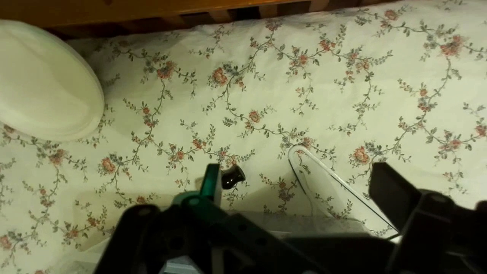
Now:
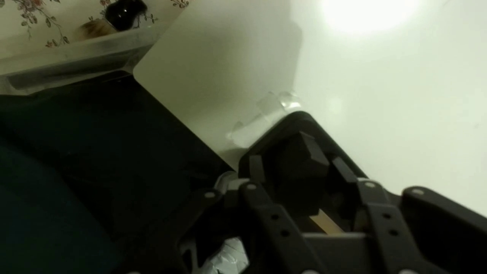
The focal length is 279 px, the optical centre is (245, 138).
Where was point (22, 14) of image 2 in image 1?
[169, 162]
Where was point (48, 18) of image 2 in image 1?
[183, 167]
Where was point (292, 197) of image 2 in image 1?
out of view
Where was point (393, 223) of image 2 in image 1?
on the gripper
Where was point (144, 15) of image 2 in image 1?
[242, 181]
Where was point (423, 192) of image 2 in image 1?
on the gripper
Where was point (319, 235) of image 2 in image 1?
on the gripper
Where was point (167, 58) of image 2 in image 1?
out of view
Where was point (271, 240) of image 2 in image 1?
on the gripper
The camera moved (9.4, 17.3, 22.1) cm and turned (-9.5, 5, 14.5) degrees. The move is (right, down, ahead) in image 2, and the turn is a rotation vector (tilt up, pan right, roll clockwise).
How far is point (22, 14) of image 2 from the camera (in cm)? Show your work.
Same point in image 1: (169, 162)
Lens distortion: small
Without the rotation = (169, 162) rotated by (9.5, -5, -14.5) degrees = (146, 138)
Parallax in x = 146 - 22 = 124 px
Pixels from centre = 146 - 245 = -99 px
Depth = (focal length * move right - pixels from centre * move ahead) / parallax = (279 * 9.4 - (-99) * 22.1) / 124 = (2622.6 - (-2187.9)) / 124 = 4810.5 / 124 = 38.8 cm
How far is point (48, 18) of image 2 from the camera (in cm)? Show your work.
Same point in image 1: (183, 167)
Lens distortion: small
Without the rotation = (183, 167) rotated by (9.5, -5, -14.5) degrees = (161, 139)
Parallax in y = 139 - 18 = 121 px
Pixels from centre = 139 - 138 = 1 px
Depth = (focal length * move down - pixels from centre * move ahead) / parallax = (279 * 17.3 - 1 * 22.1) / 121 = (4826.7 - 22.1) / 121 = 4804.6 / 121 = 39.7 cm
